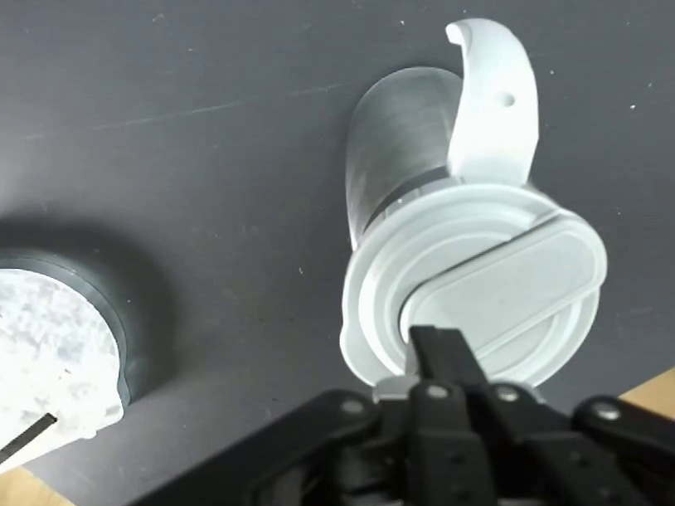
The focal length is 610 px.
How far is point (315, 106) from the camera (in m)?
0.408
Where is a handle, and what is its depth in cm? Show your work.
Location: (496, 125)
Edge pixels: (459, 102), (536, 101)
Size in pixels = √((536 − 459)² + (102 − 101)²) = 77 px
True size ≈ 2.5 cm
Distance = focal length × true size ÷ size in pixels = 610 × 2.5 ÷ 77 = 19.8 cm
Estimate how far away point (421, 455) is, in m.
0.099
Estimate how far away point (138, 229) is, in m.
0.457
